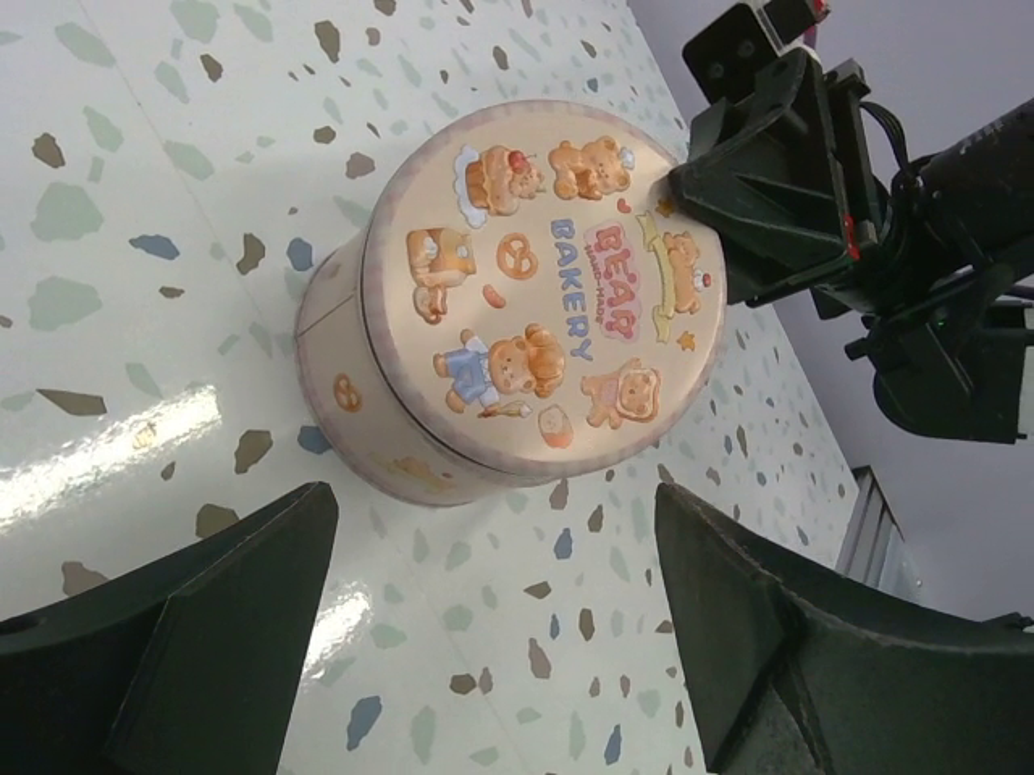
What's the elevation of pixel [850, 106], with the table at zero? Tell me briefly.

Its height is 18.1 cm.

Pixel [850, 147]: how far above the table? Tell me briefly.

It's 17.6 cm up.

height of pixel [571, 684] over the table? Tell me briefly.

It's 0.0 cm up.

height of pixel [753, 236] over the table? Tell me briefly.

It's 14.7 cm up.

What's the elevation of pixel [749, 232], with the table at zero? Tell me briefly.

Its height is 14.8 cm.

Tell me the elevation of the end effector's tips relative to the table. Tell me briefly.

I'd estimate 12.0 cm.

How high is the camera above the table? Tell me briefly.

It's 23.1 cm up.

